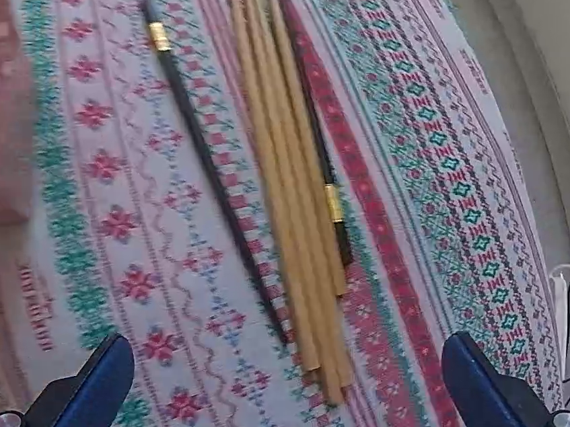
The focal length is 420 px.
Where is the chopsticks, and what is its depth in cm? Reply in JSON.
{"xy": [291, 192], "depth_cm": 20.1}
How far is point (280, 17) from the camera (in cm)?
22.8
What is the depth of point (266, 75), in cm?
21.2
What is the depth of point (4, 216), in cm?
14.7
